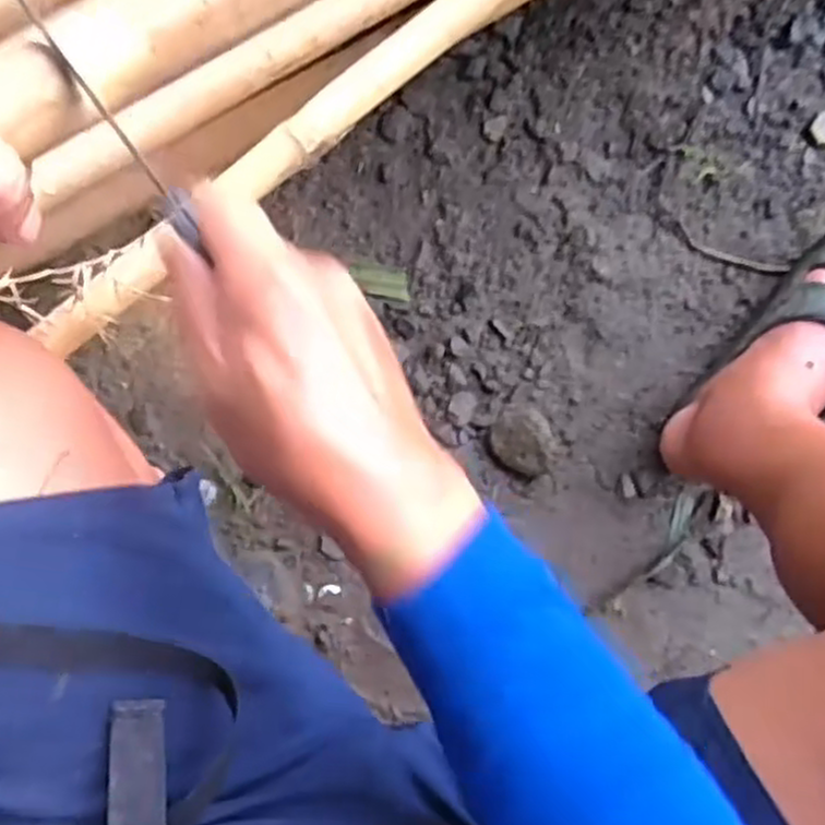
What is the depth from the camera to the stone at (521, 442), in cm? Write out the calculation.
Opposite edges: (525, 403), (526, 481)
Physical span across the view ≈ 7.0 cm
Apparent span = √((526 − 525)² + (481 − 403)²) = 78 px
Focal length ≈ 830 px
Distance = focal length × physical span ÷ apparent span = 830 × 7.0 ÷ 78 = 74.5 cm
